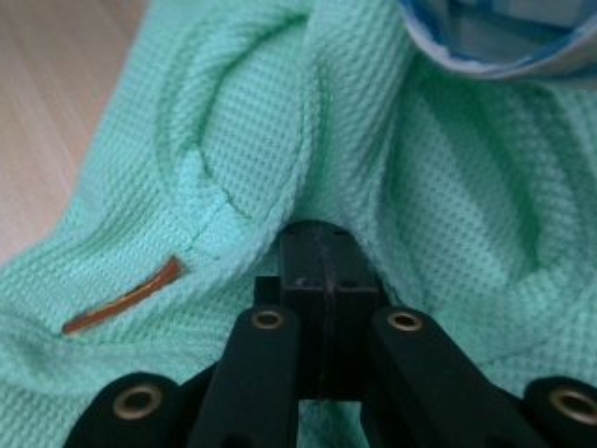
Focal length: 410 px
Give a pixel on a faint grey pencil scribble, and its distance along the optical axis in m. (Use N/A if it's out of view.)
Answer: N/A
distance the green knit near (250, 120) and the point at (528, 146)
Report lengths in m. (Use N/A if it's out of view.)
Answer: 0.072 m
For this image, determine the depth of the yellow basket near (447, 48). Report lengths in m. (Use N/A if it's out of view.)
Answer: N/A
